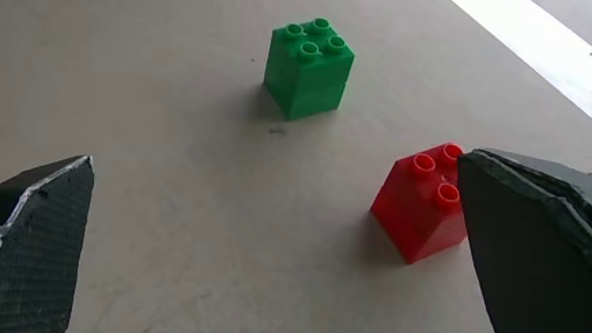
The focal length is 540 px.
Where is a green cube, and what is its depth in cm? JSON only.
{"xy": [310, 60], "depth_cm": 25.1}
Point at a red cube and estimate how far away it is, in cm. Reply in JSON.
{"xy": [417, 207], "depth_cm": 20.9}
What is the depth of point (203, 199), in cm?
23.5
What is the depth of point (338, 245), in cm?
22.5
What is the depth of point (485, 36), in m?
0.34
